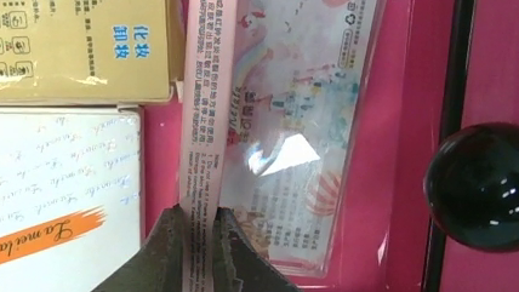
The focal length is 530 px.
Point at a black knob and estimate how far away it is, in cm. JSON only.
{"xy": [497, 181], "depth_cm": 11.6}
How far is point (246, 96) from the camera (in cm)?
18.4
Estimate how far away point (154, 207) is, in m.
0.20
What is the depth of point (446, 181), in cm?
12.1
